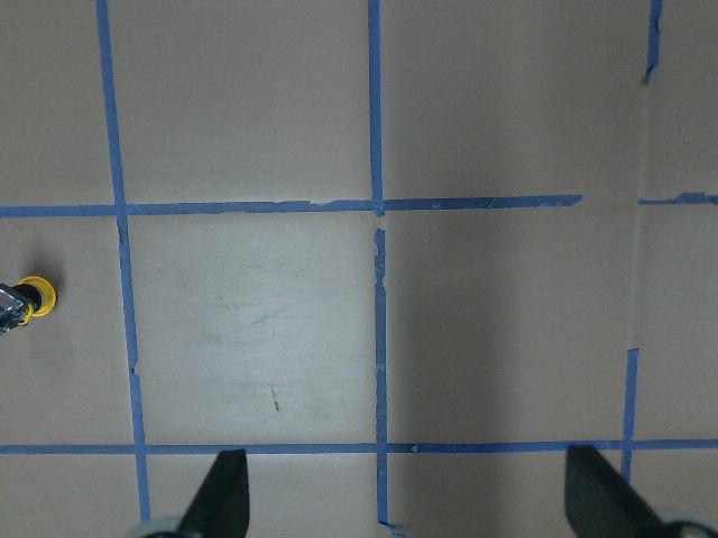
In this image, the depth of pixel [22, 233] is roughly 19.1 in.
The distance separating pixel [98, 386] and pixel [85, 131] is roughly 9.5 in.
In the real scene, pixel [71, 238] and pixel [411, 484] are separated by 15.9 in, point to point.
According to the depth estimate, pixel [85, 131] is 18.5 in from the camera.
